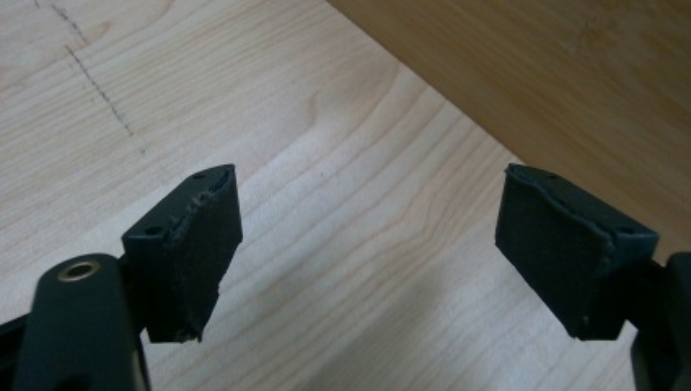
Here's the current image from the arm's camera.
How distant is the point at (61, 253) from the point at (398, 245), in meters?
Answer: 0.114
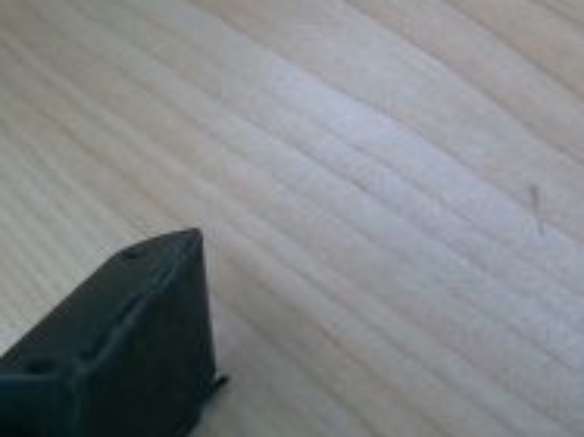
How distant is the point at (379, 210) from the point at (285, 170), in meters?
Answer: 0.018
